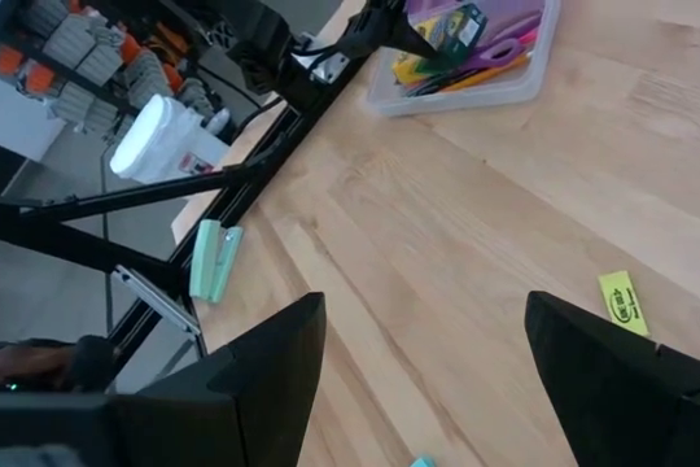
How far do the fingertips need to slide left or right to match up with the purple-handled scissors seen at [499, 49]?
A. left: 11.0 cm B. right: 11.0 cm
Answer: B
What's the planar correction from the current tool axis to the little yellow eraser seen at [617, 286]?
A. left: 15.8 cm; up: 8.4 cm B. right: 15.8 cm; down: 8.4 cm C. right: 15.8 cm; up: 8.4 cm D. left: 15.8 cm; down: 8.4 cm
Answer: B
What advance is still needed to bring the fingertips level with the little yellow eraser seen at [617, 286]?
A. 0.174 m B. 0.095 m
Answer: A
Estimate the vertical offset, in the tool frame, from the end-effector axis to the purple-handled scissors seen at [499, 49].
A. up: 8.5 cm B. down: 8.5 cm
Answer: A
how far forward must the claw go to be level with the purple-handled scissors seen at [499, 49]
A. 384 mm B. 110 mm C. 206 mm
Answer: A
